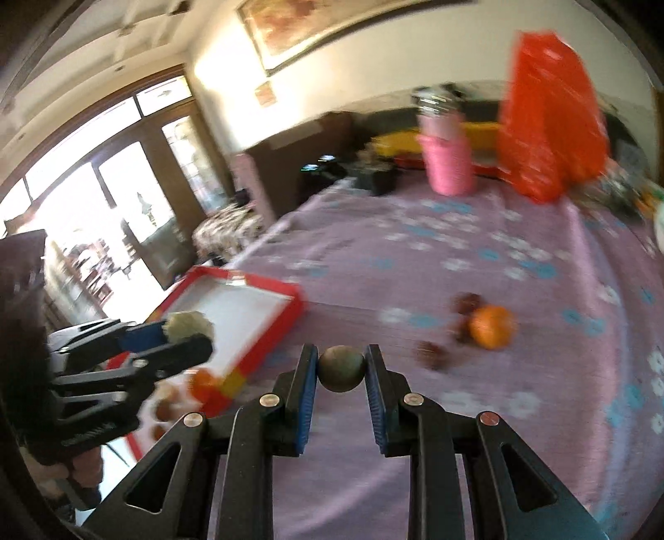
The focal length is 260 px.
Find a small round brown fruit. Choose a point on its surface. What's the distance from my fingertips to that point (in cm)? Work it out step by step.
Where the fingertips would meet: pixel (341, 356), depth ≈ 12.9 cm
Small round brown fruit: pixel (342, 366), depth ≈ 10.9 cm
Ahead = object depth − fingertip depth = 10.9 − 12.9 = -2.0 cm
Right of the fingertips ≈ 0.1 cm
Down from the fingertips ≈ -0.1 cm
Straight-line distance = √(ahead² + right² + down²) = √((-2.0)² + 0.1² + (-0.1)²) = 2.0 cm
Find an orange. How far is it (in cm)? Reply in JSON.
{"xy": [492, 325], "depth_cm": 16.8}
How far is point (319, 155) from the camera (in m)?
1.531
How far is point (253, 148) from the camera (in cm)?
120.6
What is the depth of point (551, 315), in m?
0.173
